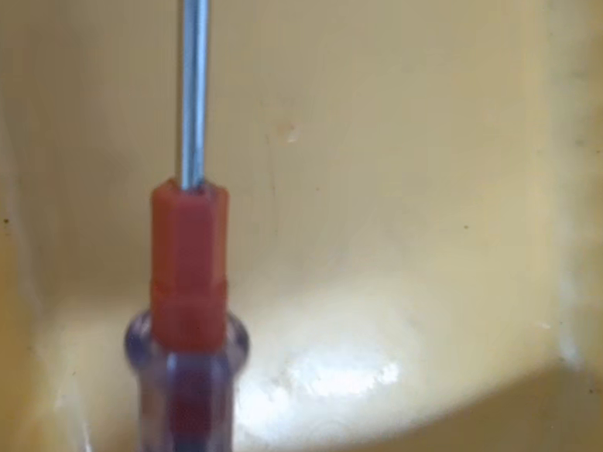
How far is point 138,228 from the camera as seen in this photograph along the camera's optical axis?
4.65 inches

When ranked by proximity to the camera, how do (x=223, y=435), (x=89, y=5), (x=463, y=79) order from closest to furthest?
(x=223, y=435) → (x=89, y=5) → (x=463, y=79)

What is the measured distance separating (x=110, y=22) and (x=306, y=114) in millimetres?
49

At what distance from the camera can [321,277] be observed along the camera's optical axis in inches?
5.21

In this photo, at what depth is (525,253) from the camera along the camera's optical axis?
14.1cm

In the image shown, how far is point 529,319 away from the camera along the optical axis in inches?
5.72

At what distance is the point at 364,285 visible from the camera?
0.14 meters

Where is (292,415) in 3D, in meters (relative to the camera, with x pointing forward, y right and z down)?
(0.137, -0.003, 0.046)

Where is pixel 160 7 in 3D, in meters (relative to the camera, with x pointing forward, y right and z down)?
(0.111, -0.032, -0.045)

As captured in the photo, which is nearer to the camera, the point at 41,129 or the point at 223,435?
the point at 223,435

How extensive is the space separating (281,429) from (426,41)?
95 mm

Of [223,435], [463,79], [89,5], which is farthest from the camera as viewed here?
[463,79]

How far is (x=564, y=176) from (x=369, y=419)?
0.07 metres

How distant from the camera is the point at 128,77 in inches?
4.42

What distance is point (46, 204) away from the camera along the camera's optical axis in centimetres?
11.2

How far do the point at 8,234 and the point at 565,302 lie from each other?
138 millimetres

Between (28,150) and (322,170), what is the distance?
2.70 inches

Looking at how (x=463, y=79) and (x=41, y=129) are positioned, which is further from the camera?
(x=463, y=79)

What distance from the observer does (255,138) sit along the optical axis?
0.12 m

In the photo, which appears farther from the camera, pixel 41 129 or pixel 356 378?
pixel 356 378

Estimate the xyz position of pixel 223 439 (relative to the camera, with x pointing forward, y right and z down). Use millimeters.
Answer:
(79, -12, 31)

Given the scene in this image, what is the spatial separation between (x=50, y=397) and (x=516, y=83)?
5.13 inches

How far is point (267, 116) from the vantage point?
121 millimetres
